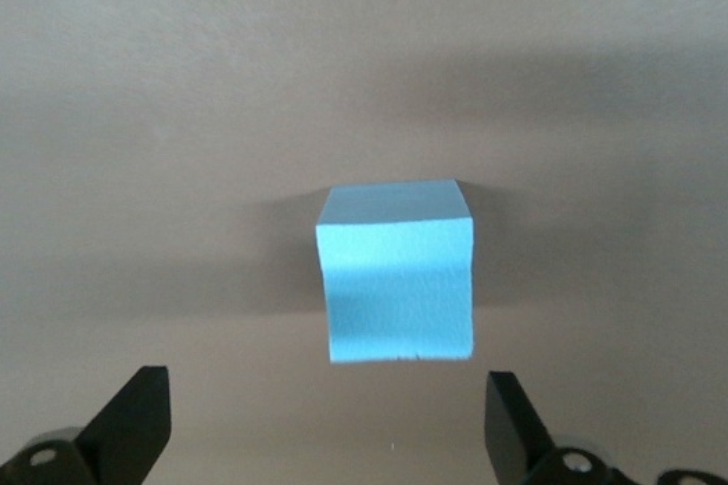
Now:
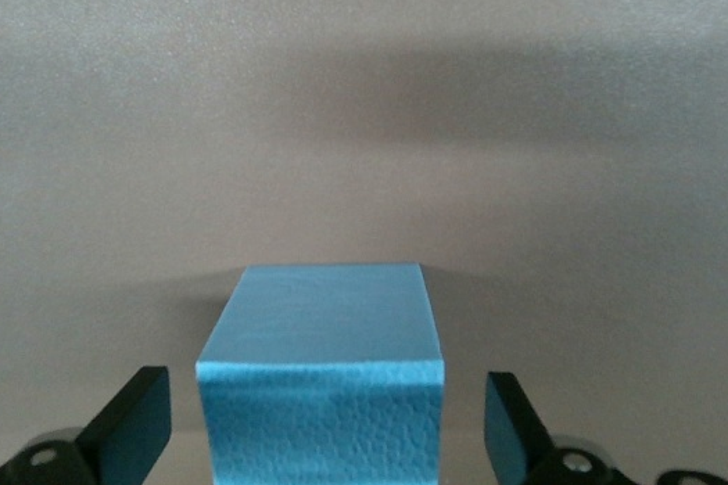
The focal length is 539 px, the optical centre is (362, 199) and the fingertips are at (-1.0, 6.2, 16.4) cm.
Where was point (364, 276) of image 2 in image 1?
[416, 187]
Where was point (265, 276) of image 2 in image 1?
[347, 191]
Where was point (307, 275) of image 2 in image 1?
[376, 189]
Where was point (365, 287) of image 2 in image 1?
[417, 192]
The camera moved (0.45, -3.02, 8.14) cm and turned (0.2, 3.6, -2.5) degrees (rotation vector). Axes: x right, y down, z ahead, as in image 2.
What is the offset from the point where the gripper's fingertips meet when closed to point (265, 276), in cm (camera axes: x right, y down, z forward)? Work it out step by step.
In image 1: (347, 191)
Lens distortion: small
Corrected for the turn = (347, 191) rotated by (-0.2, -3.6, 2.5) degrees = (313, 191)
Parallax in y = 191 − 276 = -85 px
Pixels from centre = 191 − 199 = -8 px
Depth = (focal length × move down − pixels from centre × move ahead) ÷ parallax = (539 × (-3.02) − (-8) × 8.14) ÷ (-85) = (-1627.78 − (-65.12)) ÷ (-85) = -1562.66 ÷ (-85) = 18.4 cm
Right of the camera = (x − centre x) × depth ÷ focal length = (265 − 362) × 18.4 ÷ 539 = -3.3 cm
Down from the camera = (y − centre y) × depth ÷ focal length = (276 − 199) × 18.4 ÷ 539 = 2.6 cm
Offset = (right, down, depth) − fingertips = (-3.3, 2.6, 18.4) − (-1.0, 6.2, 16.4) = (-2.3, -3.6, 2.0) cm
Between the fingers? no
